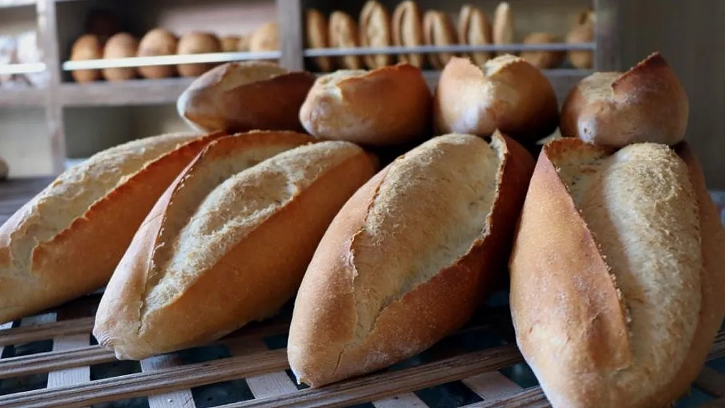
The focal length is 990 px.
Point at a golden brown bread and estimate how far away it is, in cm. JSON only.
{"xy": [226, 240], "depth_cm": 73.0}
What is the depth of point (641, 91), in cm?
76.6
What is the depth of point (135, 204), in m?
0.822
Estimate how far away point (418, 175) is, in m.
0.737
